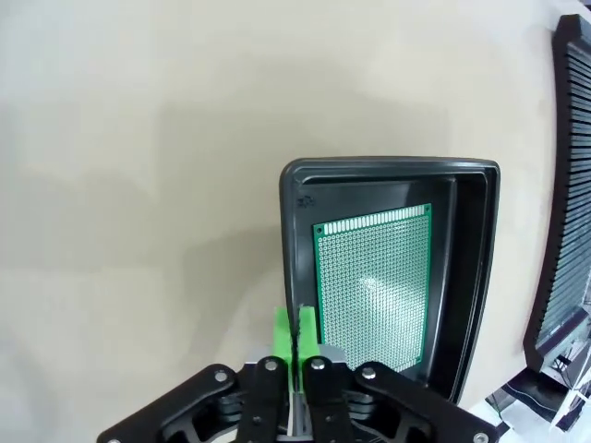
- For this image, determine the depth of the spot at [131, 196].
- 6.6 in
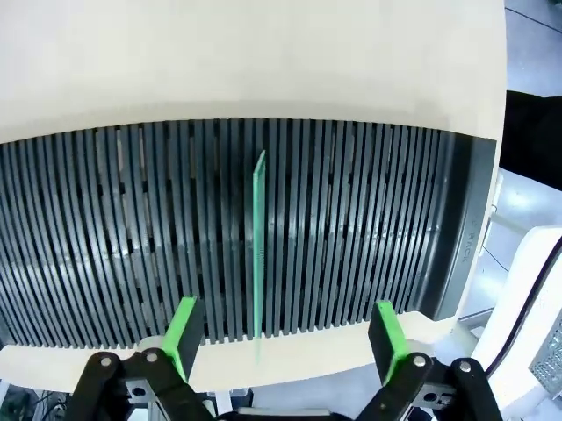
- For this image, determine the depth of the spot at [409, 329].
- 13.2 in
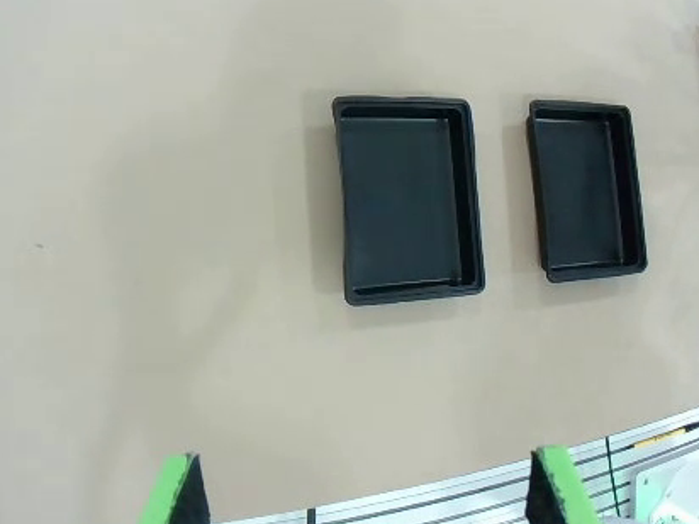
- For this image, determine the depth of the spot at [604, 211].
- 25.7 in
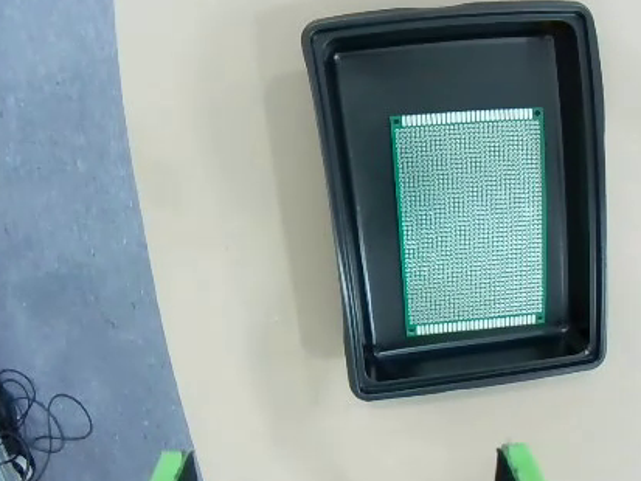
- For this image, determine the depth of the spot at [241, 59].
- 10.9 in
